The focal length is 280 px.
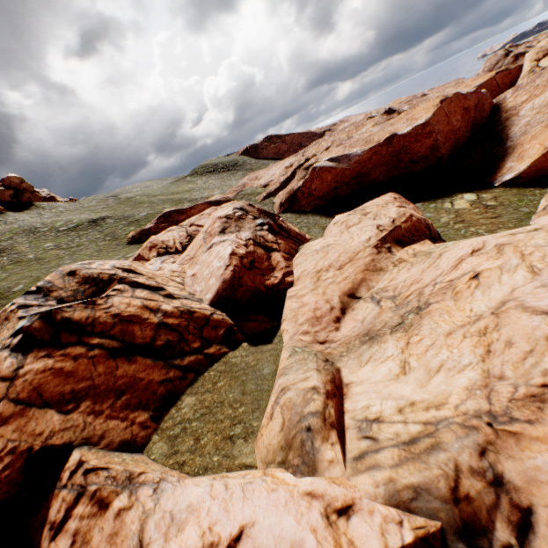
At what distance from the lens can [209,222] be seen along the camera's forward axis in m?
28.2

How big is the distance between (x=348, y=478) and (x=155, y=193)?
68280 mm

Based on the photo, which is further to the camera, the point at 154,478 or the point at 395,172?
the point at 395,172

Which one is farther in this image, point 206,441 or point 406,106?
point 406,106

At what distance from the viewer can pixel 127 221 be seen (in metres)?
48.0

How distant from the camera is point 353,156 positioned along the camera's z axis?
37068mm

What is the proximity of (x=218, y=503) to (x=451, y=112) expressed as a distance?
49384 mm

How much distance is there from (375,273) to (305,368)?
9875mm

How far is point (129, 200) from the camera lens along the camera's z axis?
61334 mm

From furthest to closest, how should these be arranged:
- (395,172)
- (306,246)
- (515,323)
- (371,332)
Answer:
1. (395,172)
2. (306,246)
3. (371,332)
4. (515,323)

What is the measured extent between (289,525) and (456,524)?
14.8 ft

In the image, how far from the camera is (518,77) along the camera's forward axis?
55.5m

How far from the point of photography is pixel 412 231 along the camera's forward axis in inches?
880

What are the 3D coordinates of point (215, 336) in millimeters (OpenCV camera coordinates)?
(-3755, 3976, 18010)

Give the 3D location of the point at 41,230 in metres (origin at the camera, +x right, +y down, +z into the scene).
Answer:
(-38.96, -7.41, 47.26)

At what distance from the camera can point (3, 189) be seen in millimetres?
56745

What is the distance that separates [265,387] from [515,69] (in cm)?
7791

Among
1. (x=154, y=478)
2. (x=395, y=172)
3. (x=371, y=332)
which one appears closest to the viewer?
(x=154, y=478)

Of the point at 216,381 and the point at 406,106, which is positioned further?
the point at 406,106

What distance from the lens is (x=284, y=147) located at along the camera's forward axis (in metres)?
78.9

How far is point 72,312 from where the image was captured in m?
15.5

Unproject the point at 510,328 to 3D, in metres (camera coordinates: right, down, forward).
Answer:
(8.89, 2.04, 10.57)

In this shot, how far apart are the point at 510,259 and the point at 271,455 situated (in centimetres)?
1280
